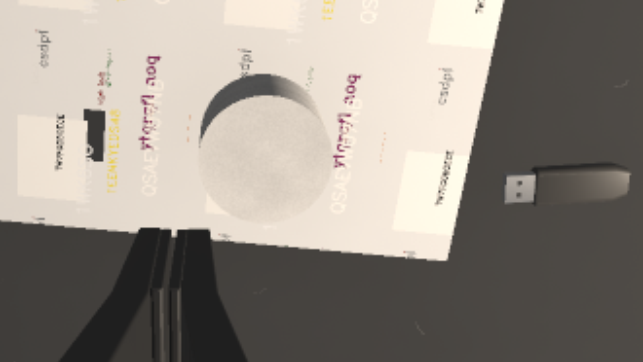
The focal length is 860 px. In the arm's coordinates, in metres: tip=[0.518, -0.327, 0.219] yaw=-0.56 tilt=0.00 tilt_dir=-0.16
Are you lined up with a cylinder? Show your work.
Cylinder: pixel (264, 148)
Where the gripper would land: (200, 79)
Gap right in the image: about 0.022 m
Gap up in the image: about -0.017 m
Image right, in the arm's axes = (cos(yaw), sin(yaw)) = (cos(-0.56), sin(-0.56)) = (0.847, -0.531)
Image up, in the arm's axes = (-sin(yaw), cos(yaw)) = (0.531, 0.847)
Move = gap right * image right + gap up * image up = 0.022 * (0.847, -0.531) + (-0.017) * (0.531, 0.847) = (0.010, -0.026) m
Target = tip + move = (0.518, -0.327) + (0.010, -0.026) = (0.528, -0.353) m
Distance to move = sqrt(0.010^2 + (-0.026)^2) = 0.028 m
Lined up (within 0.02 m)? 0.028 >= 0.02, so no
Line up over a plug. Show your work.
Plug: pixel (566, 183)
Where the gripper would land: (200, 79)
Gap right in the image: about 0.147 m
Gap up in the image: about -0.048 m
Image right, in the arm's axes = (cos(yaw), sin(yaw)) = (cos(-0.56), sin(-0.56)) = (0.847, -0.531)
Image up, in the arm's axes = (-sin(yaw), cos(yaw)) = (0.531, 0.847)
Move = gap right * image right + gap up * image up = 0.147 * (0.847, -0.531) + (-0.048) * (0.531, 0.847) = (0.099, -0.119) m
Target = tip + move = (0.518, -0.327) + (0.099, -0.119) = (0.617, -0.446) m
Distance to move = sqrt(0.099^2 + (-0.119)^2) = 0.155 m
Already lined up (within 0.02 m)? 0.155 >= 0.02, so no
